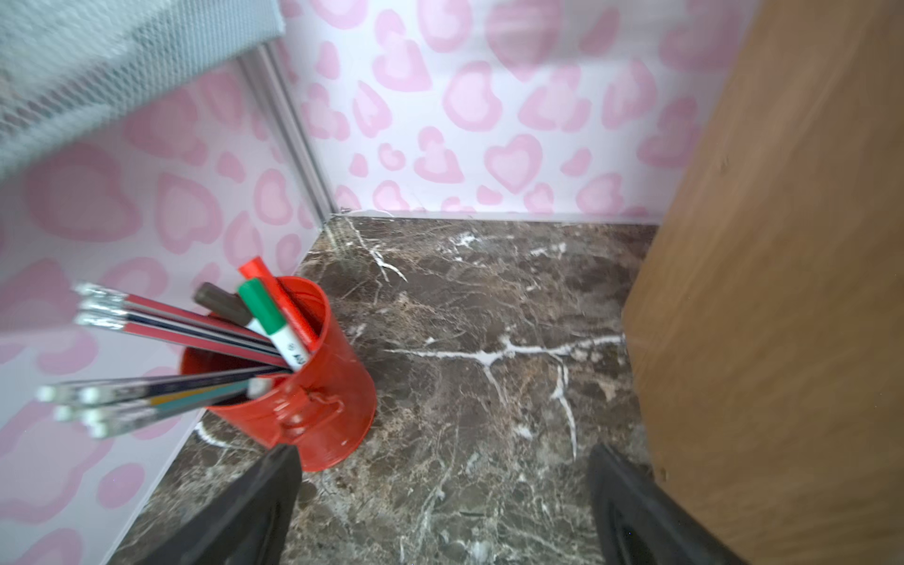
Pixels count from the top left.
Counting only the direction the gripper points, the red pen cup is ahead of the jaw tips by 8.1 cm.
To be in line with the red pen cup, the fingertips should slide 7.7 cm left.
